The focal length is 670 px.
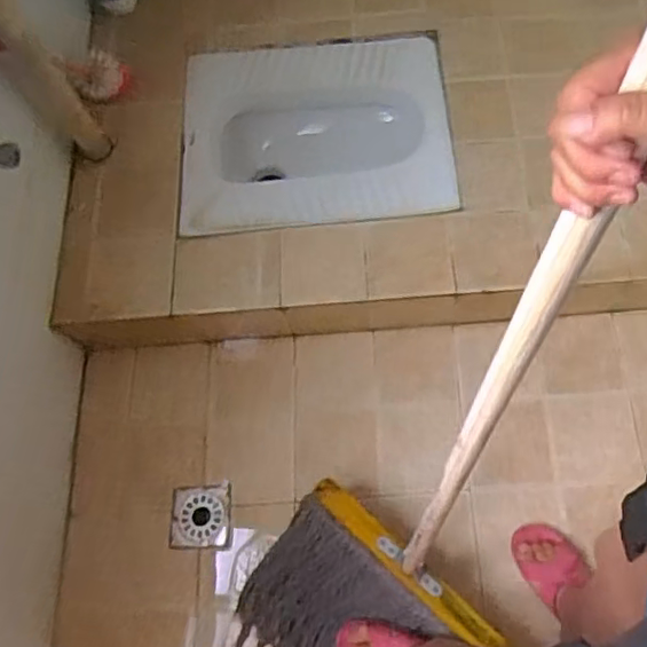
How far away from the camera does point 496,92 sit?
4.085 ft

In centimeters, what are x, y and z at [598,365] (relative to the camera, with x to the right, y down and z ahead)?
(49.0, 7.6, 116.9)

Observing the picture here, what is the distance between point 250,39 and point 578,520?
108.9 cm

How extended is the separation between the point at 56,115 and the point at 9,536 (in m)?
0.686

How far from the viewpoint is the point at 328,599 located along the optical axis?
3.574ft

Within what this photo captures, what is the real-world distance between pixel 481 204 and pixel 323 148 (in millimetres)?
393

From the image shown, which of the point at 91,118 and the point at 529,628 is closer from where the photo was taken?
the point at 529,628

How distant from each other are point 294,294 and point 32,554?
0.578 m

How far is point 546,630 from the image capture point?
1.038 meters

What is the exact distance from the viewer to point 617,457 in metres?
1.092

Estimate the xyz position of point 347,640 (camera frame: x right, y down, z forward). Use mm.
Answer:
(38, 470, 1040)

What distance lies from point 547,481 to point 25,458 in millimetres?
851

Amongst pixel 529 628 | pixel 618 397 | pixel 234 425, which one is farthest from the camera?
pixel 234 425

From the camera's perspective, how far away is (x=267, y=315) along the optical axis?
1186 millimetres

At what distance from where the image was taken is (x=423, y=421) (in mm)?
1169

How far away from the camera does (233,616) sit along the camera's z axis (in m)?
1.133

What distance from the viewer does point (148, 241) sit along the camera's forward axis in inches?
47.73

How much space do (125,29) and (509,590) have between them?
1209 mm

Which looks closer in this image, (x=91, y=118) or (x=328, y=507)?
(x=328, y=507)

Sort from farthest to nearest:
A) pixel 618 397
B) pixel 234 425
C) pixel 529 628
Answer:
pixel 234 425, pixel 618 397, pixel 529 628

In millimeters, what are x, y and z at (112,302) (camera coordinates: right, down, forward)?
(-352, -37, 1169)

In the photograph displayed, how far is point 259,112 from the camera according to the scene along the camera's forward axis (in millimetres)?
1350
